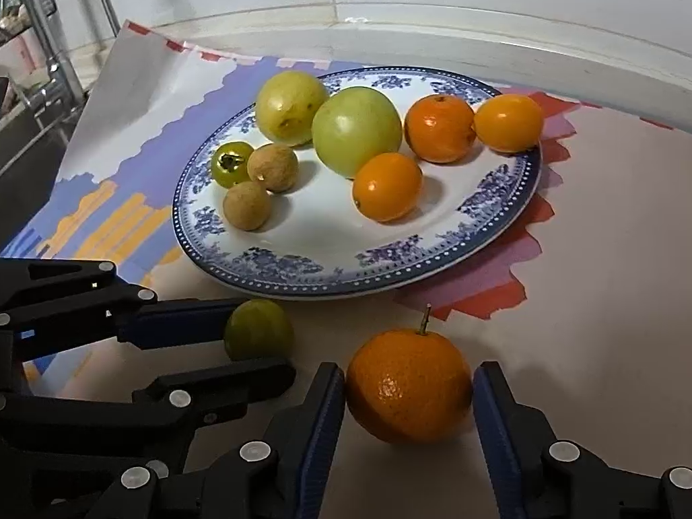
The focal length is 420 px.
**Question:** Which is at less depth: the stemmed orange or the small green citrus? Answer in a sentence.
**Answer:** The stemmed orange is closer.

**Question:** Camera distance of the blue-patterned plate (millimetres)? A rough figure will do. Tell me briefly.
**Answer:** 194mm or so.

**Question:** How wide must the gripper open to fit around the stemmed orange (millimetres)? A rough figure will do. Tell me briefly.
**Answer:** Maybe 37mm.

